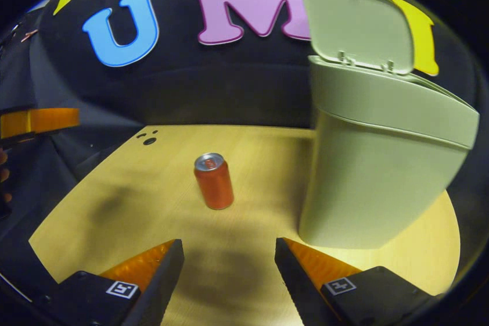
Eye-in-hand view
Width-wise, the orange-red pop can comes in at 54 millimeters.
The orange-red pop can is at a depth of 306 millimeters.
